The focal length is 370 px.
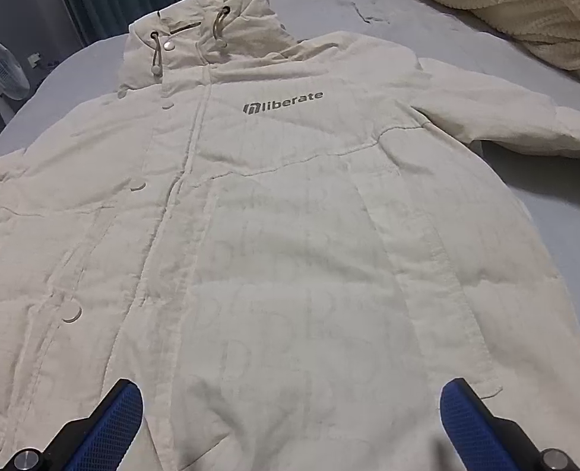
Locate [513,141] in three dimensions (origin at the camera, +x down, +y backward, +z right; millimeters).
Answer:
(-81, -247, 177)

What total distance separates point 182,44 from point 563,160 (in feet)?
1.559

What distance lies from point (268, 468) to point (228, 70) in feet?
1.408

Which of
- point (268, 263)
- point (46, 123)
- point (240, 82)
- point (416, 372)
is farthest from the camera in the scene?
point (46, 123)

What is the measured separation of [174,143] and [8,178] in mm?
250

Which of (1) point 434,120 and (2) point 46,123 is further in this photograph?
(2) point 46,123

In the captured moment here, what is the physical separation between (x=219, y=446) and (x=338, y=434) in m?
0.049

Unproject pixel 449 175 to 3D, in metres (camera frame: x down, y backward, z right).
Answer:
(-0.044, -0.236, 0.110)

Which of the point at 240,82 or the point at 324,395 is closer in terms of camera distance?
the point at 324,395

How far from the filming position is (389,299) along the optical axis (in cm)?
17.4

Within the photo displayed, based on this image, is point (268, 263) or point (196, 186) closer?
point (268, 263)

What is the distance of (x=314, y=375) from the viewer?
0.146 meters

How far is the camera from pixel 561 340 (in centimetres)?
14.7

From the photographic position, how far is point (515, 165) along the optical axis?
11.06 inches

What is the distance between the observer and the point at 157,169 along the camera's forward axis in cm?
31.6

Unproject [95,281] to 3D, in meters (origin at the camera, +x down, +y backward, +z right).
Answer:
(0.027, -0.214, -0.127)

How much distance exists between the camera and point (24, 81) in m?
1.335

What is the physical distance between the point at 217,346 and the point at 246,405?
0.034 meters

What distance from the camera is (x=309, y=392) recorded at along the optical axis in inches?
5.52

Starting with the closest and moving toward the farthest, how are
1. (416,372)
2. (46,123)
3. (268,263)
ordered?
(416,372) → (268,263) → (46,123)

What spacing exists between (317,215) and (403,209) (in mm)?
54

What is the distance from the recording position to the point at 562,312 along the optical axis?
0.518 feet

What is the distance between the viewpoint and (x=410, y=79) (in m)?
0.337
